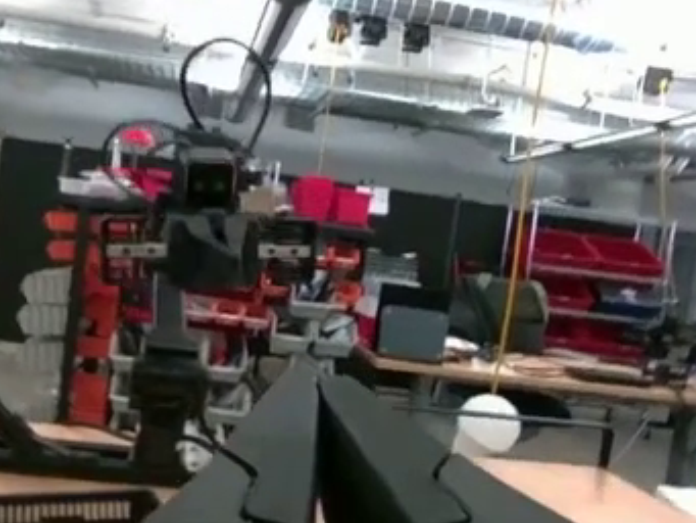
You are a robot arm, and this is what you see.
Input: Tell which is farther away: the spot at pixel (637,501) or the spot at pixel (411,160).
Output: the spot at pixel (411,160)
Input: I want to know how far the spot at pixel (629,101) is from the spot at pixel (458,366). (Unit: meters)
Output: 3.24 metres
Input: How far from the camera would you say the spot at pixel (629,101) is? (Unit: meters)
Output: 4.81 metres
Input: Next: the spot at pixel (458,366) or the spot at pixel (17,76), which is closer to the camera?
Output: the spot at pixel (458,366)
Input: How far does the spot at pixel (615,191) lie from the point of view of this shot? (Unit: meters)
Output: 5.13 metres
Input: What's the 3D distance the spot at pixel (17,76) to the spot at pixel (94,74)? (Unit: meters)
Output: 0.53 metres
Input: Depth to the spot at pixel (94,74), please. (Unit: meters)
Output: 4.36 metres
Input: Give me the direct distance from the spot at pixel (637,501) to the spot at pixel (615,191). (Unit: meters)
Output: 5.02 metres
